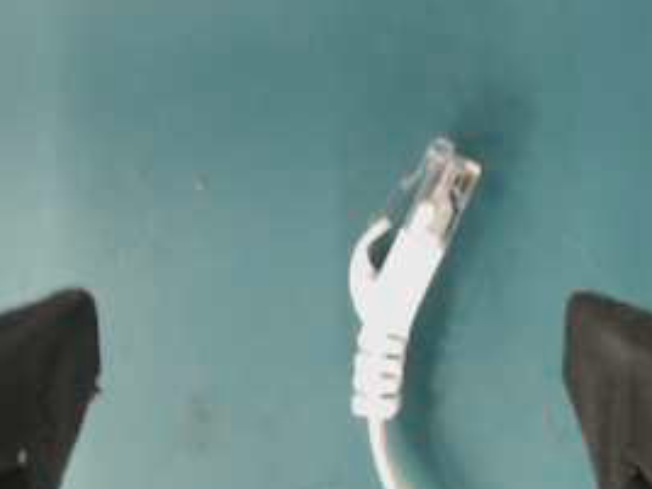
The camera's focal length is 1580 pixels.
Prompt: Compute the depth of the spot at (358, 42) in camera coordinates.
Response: Roughly 0.227 meters from the viewpoint.

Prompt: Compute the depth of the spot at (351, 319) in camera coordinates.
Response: Roughly 0.228 meters from the viewpoint.

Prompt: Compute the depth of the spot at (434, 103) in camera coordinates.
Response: Roughly 0.225 meters from the viewpoint.

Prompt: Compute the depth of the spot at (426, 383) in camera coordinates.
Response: Roughly 0.227 meters from the viewpoint.

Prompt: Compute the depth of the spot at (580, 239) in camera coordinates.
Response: Roughly 0.222 meters from the viewpoint.

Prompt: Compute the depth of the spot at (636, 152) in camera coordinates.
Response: Roughly 0.220 meters from the viewpoint.

